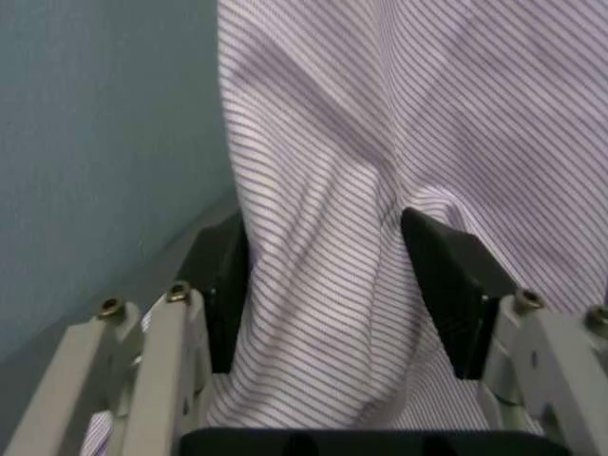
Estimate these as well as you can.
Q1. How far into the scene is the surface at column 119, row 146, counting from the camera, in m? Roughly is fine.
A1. 0.40 m

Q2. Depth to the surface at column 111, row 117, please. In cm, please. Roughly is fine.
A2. 40 cm

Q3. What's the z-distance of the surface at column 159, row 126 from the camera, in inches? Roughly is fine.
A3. 17 in

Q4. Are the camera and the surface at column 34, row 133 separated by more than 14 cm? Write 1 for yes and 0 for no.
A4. 1

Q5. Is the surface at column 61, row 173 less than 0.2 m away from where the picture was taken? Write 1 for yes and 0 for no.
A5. 0

